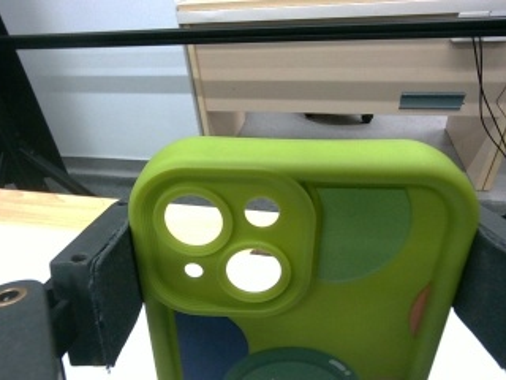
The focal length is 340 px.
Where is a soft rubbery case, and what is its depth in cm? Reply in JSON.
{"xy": [364, 241], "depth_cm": 7.7}
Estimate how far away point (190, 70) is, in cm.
137.8
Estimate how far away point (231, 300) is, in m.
0.08
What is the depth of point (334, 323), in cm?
8.5
